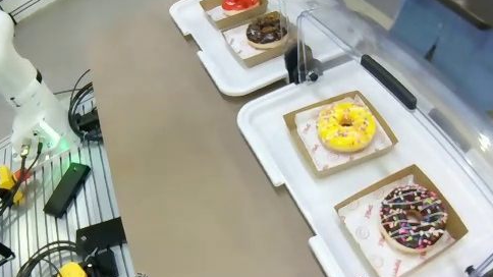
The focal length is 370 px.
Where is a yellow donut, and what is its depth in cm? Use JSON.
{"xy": [346, 124], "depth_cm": 56.1}
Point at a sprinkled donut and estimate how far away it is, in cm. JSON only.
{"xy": [412, 213], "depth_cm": 43.6}
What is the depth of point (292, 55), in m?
0.62
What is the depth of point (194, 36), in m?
0.80
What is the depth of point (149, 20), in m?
0.94
